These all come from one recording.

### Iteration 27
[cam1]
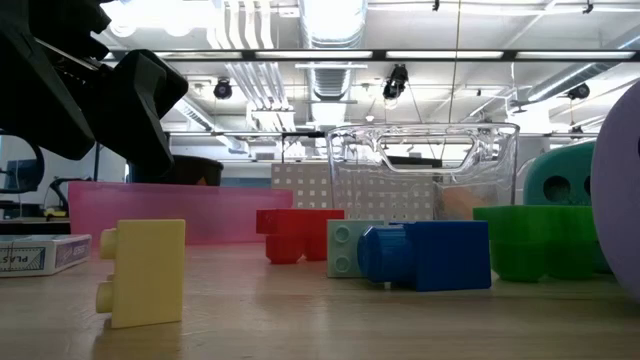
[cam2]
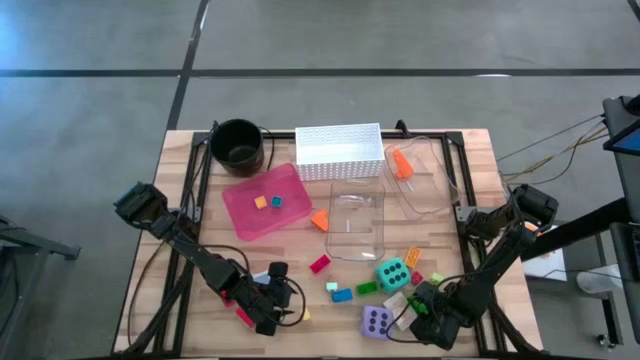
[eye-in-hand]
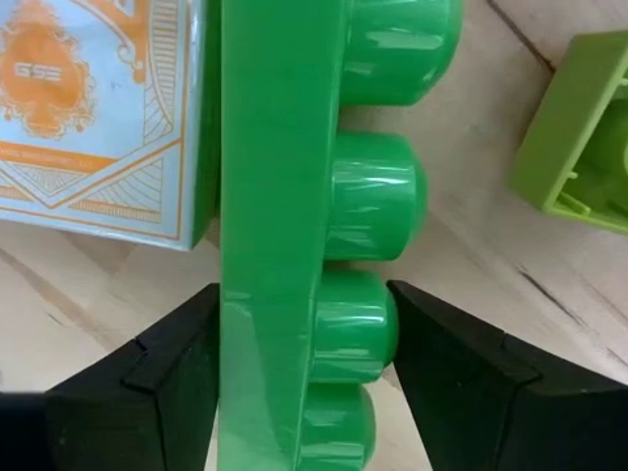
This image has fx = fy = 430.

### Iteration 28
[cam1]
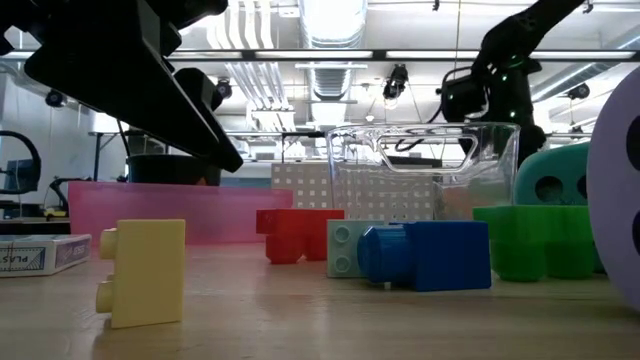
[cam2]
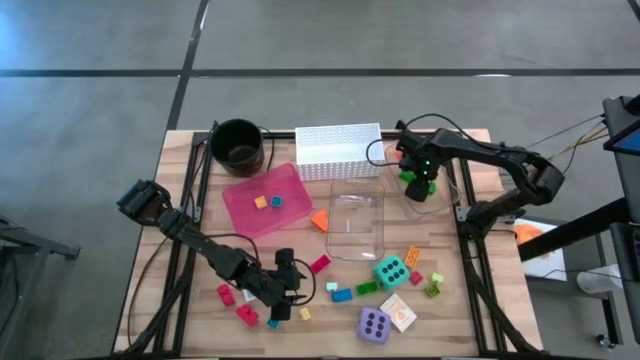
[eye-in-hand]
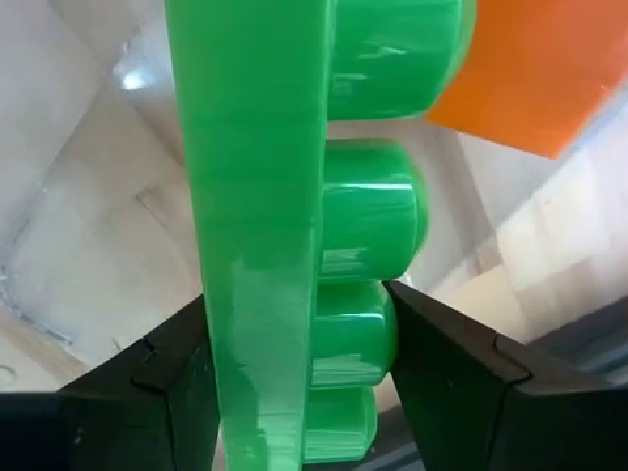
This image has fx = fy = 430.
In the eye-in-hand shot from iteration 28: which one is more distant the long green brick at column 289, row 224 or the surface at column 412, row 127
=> surface at column 412, row 127
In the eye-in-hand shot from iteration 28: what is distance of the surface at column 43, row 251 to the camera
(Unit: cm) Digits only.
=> 14.9
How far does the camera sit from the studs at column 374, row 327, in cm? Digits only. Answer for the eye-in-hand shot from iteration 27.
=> 8.6
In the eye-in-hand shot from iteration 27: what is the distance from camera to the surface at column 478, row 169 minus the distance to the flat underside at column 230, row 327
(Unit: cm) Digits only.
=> 2.4
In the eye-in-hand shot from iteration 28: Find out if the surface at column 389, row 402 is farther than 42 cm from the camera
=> no
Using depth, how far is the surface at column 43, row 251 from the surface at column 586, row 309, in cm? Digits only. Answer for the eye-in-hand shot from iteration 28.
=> 23.0
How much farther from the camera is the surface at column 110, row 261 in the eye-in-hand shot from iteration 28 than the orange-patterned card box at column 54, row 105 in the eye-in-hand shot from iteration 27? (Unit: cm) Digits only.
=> 8.1
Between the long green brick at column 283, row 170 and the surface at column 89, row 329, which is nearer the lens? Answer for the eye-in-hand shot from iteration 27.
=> long green brick at column 283, row 170
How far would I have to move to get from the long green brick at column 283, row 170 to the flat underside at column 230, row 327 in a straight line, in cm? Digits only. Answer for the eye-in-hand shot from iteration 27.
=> 3.1
